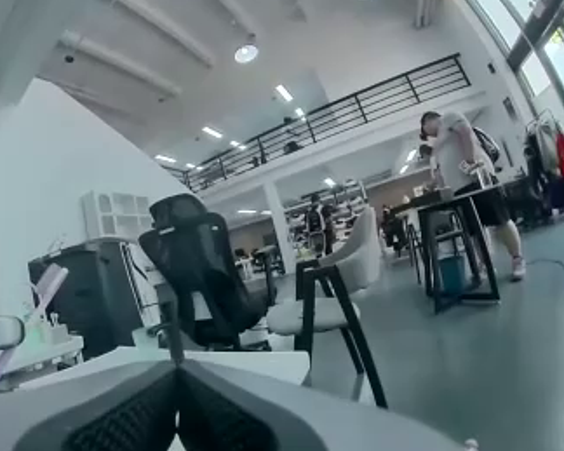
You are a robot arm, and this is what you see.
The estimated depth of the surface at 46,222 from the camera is 196 cm.
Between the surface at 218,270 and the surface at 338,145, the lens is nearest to the surface at 218,270.
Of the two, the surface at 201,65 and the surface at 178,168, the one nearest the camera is the surface at 201,65.
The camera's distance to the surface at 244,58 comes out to 517 cm.
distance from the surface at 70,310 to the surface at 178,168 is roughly 706 cm
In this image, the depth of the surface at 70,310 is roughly 128 cm.
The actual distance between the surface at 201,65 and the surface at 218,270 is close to 682 cm.
